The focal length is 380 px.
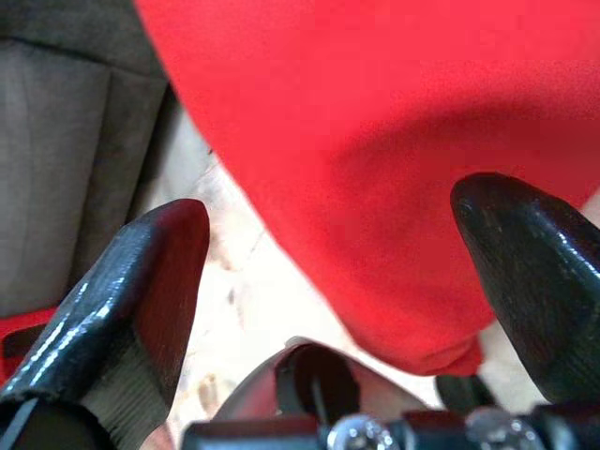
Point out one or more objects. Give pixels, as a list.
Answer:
- pillow (376, 142)

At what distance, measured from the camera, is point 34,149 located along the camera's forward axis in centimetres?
81.1

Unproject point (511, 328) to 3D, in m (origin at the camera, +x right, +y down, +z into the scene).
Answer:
(0.045, 0.023, 0.078)

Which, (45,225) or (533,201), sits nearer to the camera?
(533,201)

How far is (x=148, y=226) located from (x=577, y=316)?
7.5cm

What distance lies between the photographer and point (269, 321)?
2.625 feet

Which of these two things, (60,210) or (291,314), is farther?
(60,210)

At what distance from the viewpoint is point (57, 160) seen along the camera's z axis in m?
0.84

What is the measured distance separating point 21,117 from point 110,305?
92.8 centimetres

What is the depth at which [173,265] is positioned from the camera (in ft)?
0.23

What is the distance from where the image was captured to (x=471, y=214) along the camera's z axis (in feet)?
0.28

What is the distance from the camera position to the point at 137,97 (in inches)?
34.01

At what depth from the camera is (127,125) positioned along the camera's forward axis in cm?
88.5

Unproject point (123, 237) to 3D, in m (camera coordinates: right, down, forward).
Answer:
(-0.031, 0.003, 0.068)

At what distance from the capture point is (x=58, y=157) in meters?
0.84

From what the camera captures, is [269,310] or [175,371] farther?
[269,310]
